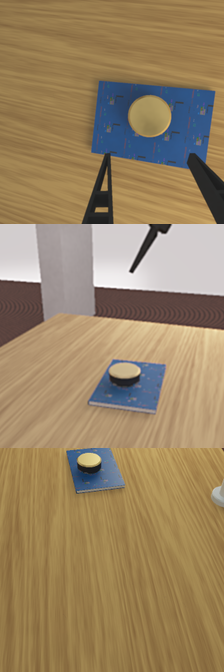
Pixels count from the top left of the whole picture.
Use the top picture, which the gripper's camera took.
Of the book located at (164, 146) and the spot at (15, 191), the camera is closer to the book located at (164, 146).
Measured from the camera, the closer of the spot at (59, 148) and the can located at (149, 116) is the can located at (149, 116).
Comparing how far the spot at (215, 171) and the spot at (41, 64) are from the camera, the farther is the spot at (41, 64).
The image puts the spot at (86, 36) at a depth of 43 cm.
As far as I can tell, the spot at (43, 19) is 45 cm from the camera.
The camera is separated from the spot at (131, 29) by 42 cm.
The vector from the can located at (149, 116) to the book located at (164, 146) has a length of 8 cm.
